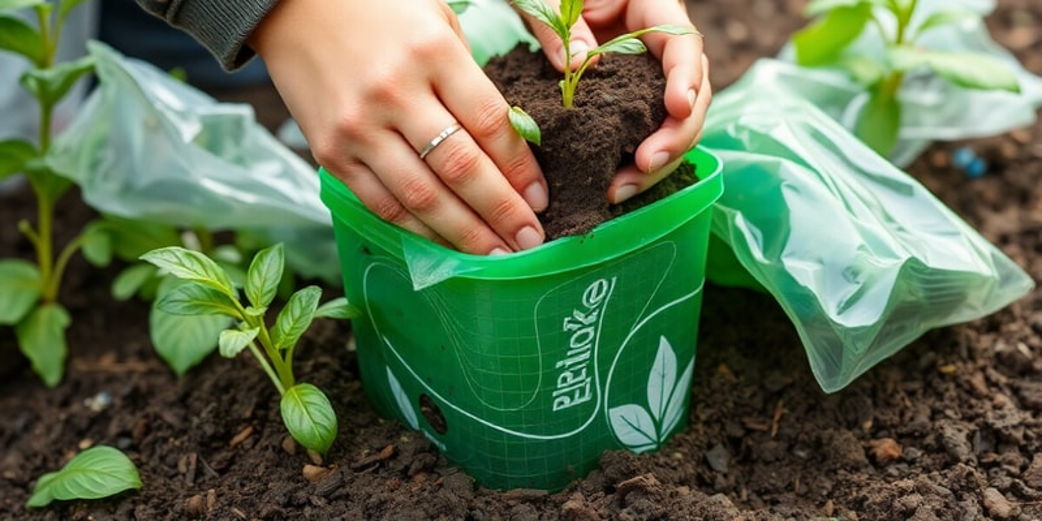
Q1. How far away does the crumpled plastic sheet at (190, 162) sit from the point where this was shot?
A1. 33.7 in.

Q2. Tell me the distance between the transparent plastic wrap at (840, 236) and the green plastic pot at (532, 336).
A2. 7.0 in.

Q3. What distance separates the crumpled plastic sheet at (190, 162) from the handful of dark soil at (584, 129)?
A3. 11.3 in.

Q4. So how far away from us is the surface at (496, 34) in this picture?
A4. 35.7 in.

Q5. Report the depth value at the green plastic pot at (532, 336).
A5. 26.7 in.

